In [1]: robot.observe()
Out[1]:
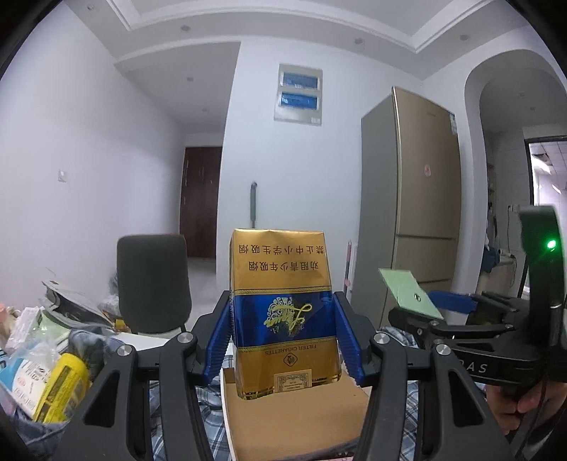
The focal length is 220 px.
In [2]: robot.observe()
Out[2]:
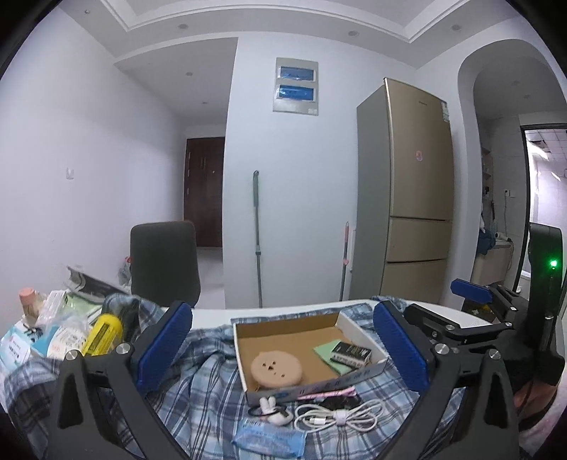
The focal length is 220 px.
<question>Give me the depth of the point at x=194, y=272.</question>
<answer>Roughly 1.14 meters from the viewpoint.</answer>
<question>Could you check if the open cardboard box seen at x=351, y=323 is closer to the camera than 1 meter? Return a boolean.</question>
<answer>true</answer>
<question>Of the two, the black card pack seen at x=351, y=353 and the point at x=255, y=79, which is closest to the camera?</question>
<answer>the black card pack seen at x=351, y=353</answer>
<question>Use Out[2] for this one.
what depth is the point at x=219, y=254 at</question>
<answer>Maybe 3.85 meters.</answer>
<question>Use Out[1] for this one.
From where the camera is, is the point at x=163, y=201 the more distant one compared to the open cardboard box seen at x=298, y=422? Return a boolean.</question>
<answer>true</answer>
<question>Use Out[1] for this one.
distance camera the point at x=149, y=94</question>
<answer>Roughly 1.90 meters.</answer>
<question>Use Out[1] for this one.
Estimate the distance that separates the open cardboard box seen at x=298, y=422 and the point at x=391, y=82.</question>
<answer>Roughly 2.15 meters.</answer>
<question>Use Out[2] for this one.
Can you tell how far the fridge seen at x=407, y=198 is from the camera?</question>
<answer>Its depth is about 1.03 meters.</answer>
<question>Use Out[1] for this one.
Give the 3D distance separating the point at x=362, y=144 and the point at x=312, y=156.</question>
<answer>Roughly 0.38 meters.</answer>
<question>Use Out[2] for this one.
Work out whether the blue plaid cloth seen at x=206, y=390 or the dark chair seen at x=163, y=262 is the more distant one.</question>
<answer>The dark chair, it's more distant.</answer>
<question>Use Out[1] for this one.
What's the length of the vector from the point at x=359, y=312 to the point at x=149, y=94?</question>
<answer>Roughly 3.23 meters in a straight line.</answer>
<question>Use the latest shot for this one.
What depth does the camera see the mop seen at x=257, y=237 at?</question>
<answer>Close to 1.48 meters.</answer>
